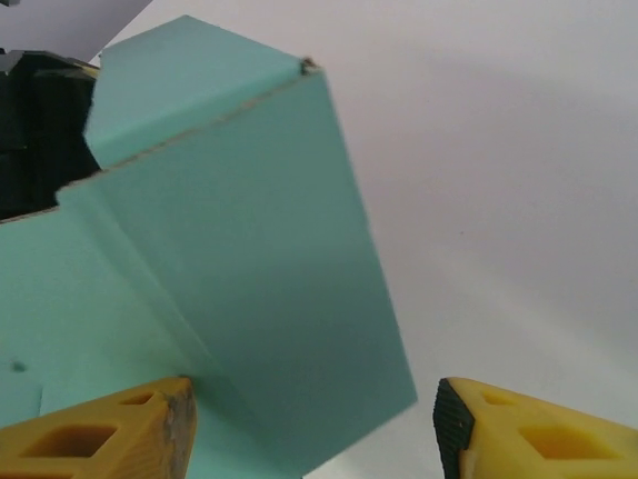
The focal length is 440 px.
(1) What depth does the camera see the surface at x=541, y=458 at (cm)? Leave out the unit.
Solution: 6.1
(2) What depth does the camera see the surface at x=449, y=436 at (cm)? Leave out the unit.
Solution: 8.7
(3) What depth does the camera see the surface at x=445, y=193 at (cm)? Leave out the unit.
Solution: 34.8
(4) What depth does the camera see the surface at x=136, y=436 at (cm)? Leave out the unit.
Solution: 6.8
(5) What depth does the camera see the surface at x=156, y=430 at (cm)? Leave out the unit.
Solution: 7.5
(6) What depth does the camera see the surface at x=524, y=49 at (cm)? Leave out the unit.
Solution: 38.2
